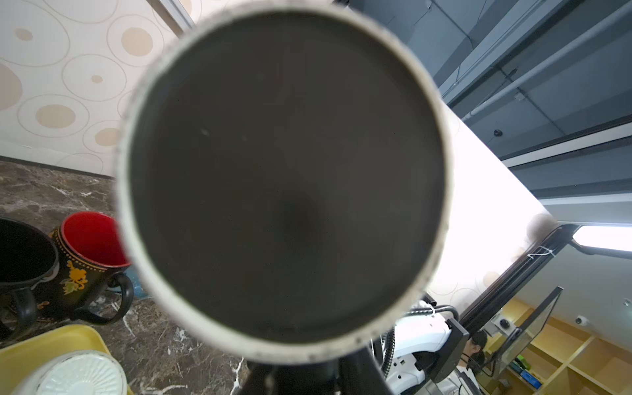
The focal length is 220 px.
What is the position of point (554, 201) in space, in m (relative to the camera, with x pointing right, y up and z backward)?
(2.465, -0.033, -2.249)

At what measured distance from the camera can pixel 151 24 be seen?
460 mm

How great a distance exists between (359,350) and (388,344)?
0.979 ft

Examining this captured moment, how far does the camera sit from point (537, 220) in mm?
709

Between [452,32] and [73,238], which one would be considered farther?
[452,32]

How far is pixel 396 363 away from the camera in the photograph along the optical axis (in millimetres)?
397

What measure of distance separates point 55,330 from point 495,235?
3.365 ft

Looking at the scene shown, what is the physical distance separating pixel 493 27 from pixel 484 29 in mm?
327

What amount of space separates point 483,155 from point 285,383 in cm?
90.0

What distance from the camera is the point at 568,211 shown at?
7.088 feet

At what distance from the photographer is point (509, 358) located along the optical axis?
0.561 meters

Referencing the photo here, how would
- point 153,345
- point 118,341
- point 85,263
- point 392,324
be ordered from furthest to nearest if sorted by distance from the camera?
point 153,345
point 118,341
point 85,263
point 392,324

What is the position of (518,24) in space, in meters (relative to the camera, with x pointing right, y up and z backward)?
(1.687, 1.334, -1.809)

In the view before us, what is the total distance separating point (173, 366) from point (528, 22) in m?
2.888

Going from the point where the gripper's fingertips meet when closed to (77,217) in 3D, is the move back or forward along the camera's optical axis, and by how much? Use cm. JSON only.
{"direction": "forward", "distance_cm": 23.1}

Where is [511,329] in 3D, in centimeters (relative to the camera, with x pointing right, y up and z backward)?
(55.0, -33.9, -61.1)

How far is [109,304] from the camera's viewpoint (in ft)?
1.282

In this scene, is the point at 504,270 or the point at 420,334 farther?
the point at 504,270

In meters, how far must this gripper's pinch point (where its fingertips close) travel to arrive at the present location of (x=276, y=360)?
0.052

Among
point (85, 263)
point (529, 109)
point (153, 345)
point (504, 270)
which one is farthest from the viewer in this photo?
point (529, 109)

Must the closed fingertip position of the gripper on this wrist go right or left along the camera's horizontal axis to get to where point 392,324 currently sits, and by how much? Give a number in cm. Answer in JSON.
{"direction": "right", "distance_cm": 1.8}

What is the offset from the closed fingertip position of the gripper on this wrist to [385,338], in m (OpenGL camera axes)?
(0.104, -0.137, -0.220)

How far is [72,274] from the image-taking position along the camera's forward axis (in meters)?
0.292

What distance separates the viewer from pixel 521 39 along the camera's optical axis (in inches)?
79.22

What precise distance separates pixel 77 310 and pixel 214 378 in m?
0.276

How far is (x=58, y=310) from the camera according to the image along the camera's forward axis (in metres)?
0.308

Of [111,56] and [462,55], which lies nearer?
[111,56]
